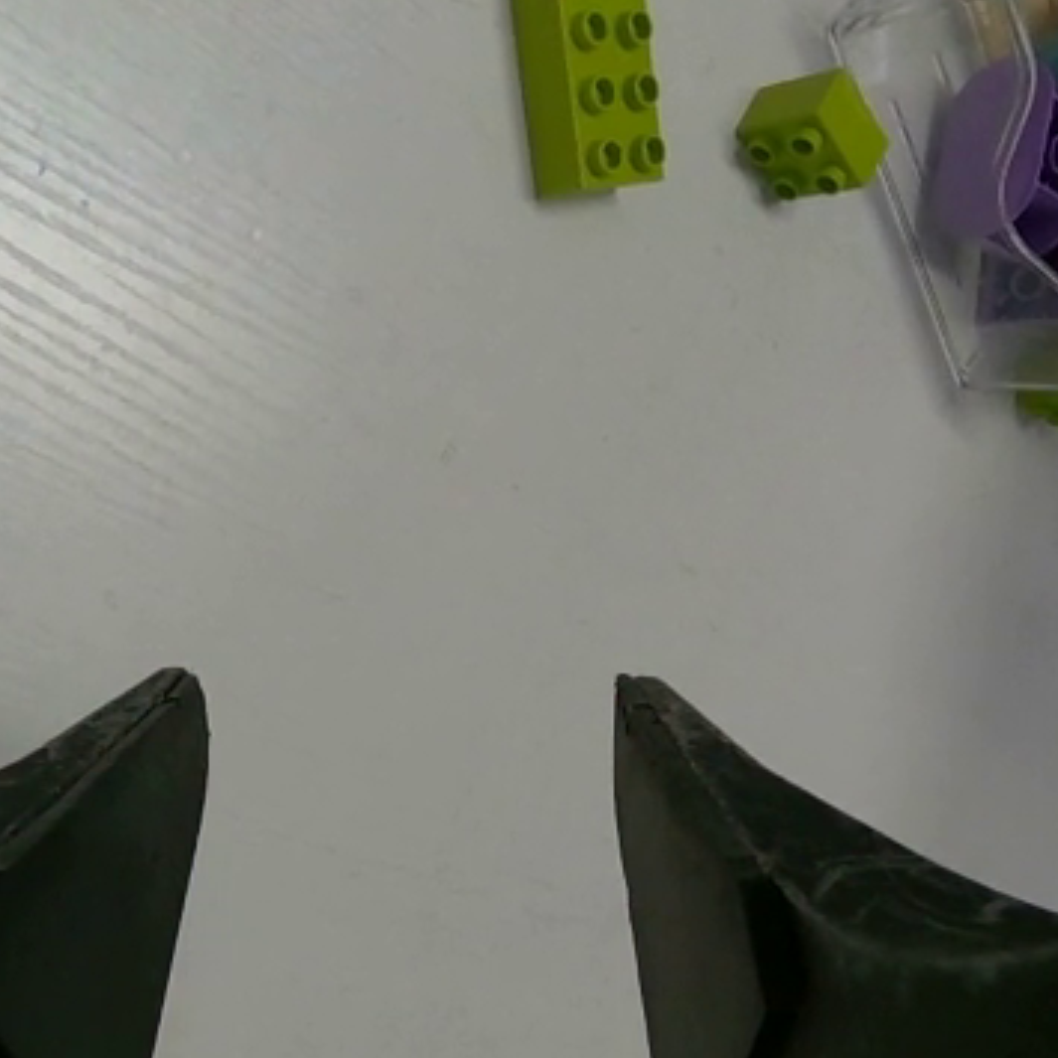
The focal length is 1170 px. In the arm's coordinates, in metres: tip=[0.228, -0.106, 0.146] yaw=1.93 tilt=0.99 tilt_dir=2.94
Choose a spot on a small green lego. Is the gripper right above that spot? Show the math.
Small green lego: pixel (812, 138)
Spot straight below the gripper: (38, 596)
Offset right in the image ≈ 0.220 m
Offset up in the image ≈ 0.125 m
Image right, in the arm's axes = (cos(yaw), sin(yaw)) = (cos(1.93), sin(1.93)) = (-0.352, 0.936)
Image up, in the arm's axes = (-sin(yaw), cos(yaw)) = (-0.936, -0.352)
Move = offset right × image right + offset up × image up = 0.220 × (-0.352, 0.936) + 0.125 × (-0.936, -0.352) = (-0.194, 0.162) m
Goal = tip + move = (0.228, -0.106) + (-0.194, 0.162) = (0.034, 0.056) m
Length of the move = √((-0.194)² + 0.162²) = 0.253 m
Lined up (within 0.02 m)? 0.253 ≥ 0.02, so no
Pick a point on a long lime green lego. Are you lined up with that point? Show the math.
Long lime green lego: pixel (579, 19)
Spot straight below the gripper: (38, 596)
Offset right in the image ≈ 0.131 m
Offset up in the image ≈ 0.141 m
Image right, in the arm's axes = (cos(yaw), sin(yaw)) = (cos(1.93), sin(1.93)) = (-0.352, 0.936)
Image up, in the arm's axes = (-sin(yaw), cos(yaw)) = (-0.936, -0.352)
Move = offset right × image right + offset up × image up = 0.131 × (-0.352, 0.936) + 0.141 × (-0.936, -0.352) = (-0.178, 0.073) m
Goal = tip + move = (0.228, -0.106) + (-0.178, 0.073) = (0.050, -0.033) m
Length of the move = √((-0.178)² + 0.073²) = 0.192 m
Lined up (within 0.02 m)? 0.192 ≥ 0.02, so no
